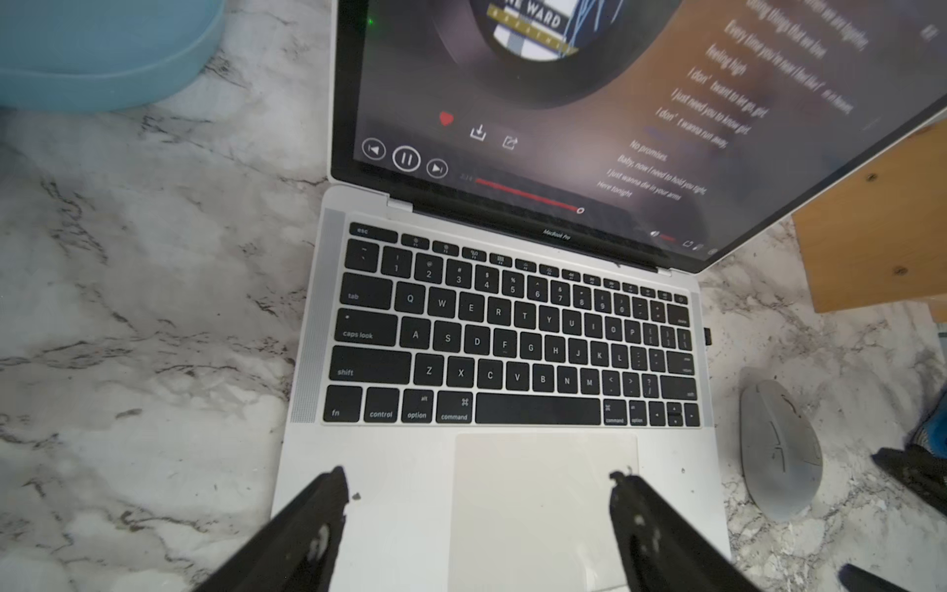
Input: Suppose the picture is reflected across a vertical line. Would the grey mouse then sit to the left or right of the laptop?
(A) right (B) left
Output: B
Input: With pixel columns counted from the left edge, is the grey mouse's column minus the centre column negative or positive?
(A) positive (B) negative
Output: A
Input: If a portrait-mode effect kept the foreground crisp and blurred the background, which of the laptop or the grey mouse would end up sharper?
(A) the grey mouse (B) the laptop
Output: B
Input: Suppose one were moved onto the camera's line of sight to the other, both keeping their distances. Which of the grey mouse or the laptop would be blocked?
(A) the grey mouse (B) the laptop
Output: A
